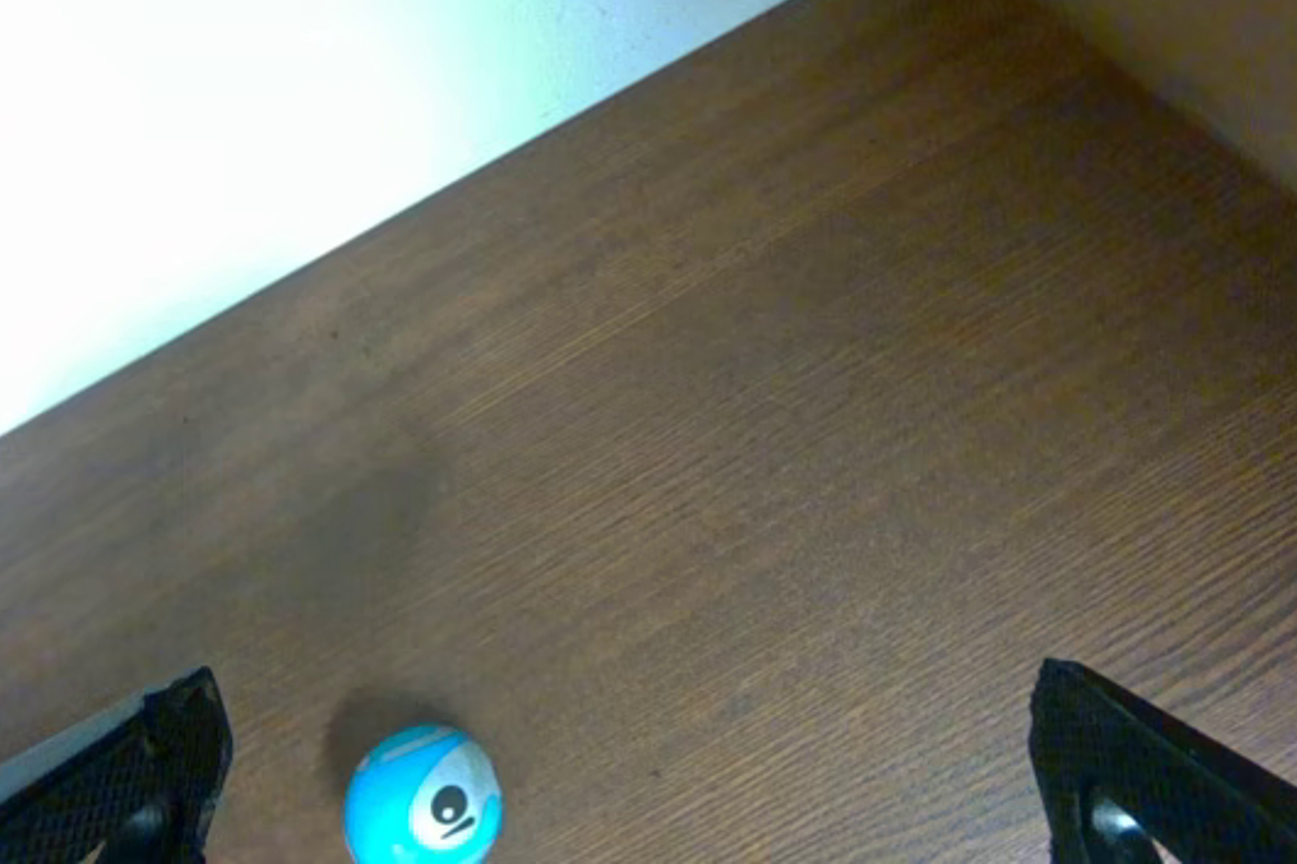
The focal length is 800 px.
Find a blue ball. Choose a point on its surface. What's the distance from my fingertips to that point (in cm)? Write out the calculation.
Where the fingertips would meet: at (605, 712), depth ≈ 9.5 cm
Blue ball: at (427, 804), depth ≈ 28.1 cm
Ahead = object depth - fingertip depth = 28.1 - 9.5 = 18.6 cm
Right of the fingertips ≈ -6.4 cm
Down from the fingertips ≈ 10.2 cm
Total distance = sqrt(ahead^2 + right^2 + down^2) = sqrt(18.6^2 + (-6.4)^2 + 10.2^2) = 22.2 cm
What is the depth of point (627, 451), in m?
0.39
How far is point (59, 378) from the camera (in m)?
0.45
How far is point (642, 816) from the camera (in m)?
0.32
